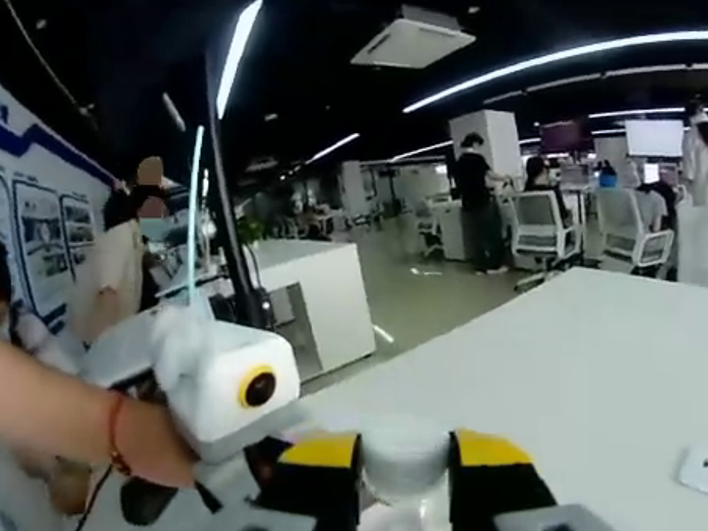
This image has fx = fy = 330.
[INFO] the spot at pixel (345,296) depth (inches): 77.1
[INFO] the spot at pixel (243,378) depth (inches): 6.0
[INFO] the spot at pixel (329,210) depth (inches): 214.5
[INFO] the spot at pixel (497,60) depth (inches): 131.9
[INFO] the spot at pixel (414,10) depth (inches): 84.9
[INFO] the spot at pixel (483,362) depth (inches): 17.8
